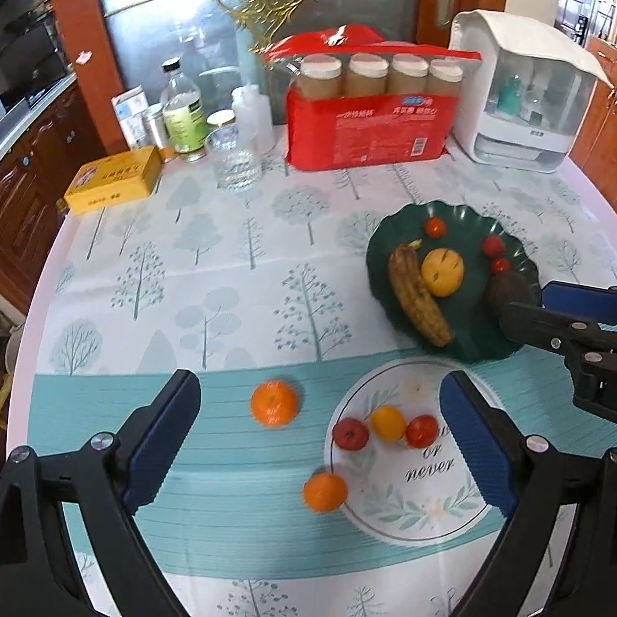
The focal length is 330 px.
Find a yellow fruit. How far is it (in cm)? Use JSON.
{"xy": [443, 269], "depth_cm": 34.0}
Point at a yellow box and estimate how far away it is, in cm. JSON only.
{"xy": [118, 178], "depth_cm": 46.5}
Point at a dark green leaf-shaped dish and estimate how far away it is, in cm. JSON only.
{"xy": [478, 339], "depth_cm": 34.1}
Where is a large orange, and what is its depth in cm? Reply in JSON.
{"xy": [275, 399], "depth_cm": 28.6}
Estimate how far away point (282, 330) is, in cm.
36.2
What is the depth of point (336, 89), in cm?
38.5
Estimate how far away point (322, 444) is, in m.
0.29
